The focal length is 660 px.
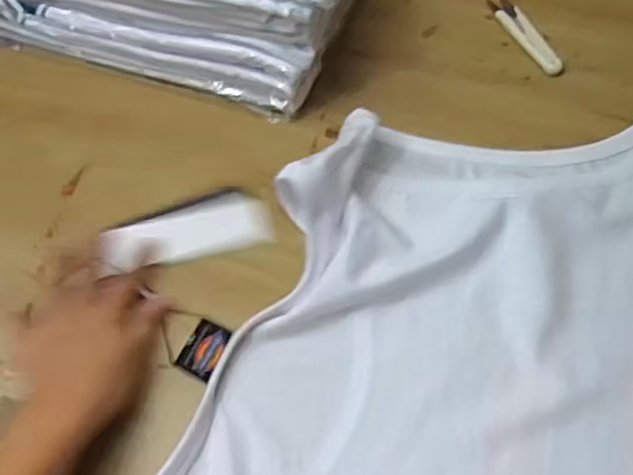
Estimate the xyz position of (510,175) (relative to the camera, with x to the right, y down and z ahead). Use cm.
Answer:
(14.9, -4.8, 50.0)

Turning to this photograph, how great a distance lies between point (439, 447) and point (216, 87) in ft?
1.088

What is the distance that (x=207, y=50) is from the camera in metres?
0.521

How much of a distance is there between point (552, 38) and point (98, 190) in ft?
1.340

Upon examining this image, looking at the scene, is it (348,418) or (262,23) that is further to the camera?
(262,23)

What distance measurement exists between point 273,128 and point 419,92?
12.9 centimetres

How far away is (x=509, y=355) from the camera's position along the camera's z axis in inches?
17.24

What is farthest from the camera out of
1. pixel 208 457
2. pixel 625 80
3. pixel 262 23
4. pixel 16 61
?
pixel 16 61

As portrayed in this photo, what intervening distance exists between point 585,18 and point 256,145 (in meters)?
0.315

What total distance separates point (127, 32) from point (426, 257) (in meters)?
0.303

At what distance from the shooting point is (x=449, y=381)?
433mm

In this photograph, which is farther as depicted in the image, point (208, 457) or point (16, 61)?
point (16, 61)

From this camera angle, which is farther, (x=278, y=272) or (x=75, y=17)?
(x=75, y=17)

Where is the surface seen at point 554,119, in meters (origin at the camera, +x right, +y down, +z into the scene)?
(0.199, -0.099, 0.542)

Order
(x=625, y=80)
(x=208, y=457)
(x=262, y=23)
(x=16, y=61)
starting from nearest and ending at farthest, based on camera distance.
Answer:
(x=208, y=457) → (x=262, y=23) → (x=625, y=80) → (x=16, y=61)

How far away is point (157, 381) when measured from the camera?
444mm

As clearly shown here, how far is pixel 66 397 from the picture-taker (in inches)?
15.81

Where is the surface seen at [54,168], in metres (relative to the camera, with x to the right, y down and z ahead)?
(-0.210, -0.056, 0.538)

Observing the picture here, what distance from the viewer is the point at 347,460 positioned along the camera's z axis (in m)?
0.414

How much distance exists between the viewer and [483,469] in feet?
1.334

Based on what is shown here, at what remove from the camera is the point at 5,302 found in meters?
0.481

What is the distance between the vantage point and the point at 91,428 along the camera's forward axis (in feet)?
1.336

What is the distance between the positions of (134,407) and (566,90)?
41.8 cm
